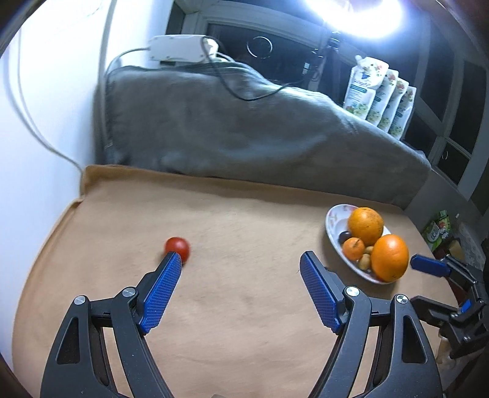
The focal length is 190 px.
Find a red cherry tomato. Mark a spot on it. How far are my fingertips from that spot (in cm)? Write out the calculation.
Where the fingertips would meet: at (240, 252), depth ≈ 13.1 cm
Red cherry tomato: at (177, 246), depth ≈ 19.8 cm
Forward = object depth - fingertip depth = 19.8 - 13.1 = 6.7 cm
Right of the fingertips ≈ -7.0 cm
Down from the fingertips ≈ 1.3 cm
Straight-line distance = √(forward² + right² + down²) = √(6.7² + (-7.0)² + 1.3²) = 9.8 cm
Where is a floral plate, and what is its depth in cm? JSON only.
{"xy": [332, 214], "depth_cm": 29.8}
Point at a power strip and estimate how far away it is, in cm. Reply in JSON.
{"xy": [180, 49], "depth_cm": 21.5}
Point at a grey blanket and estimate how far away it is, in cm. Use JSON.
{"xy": [244, 129], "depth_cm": 27.3}
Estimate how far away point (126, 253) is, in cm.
19.5
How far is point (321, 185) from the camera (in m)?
0.35
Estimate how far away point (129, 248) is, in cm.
20.1
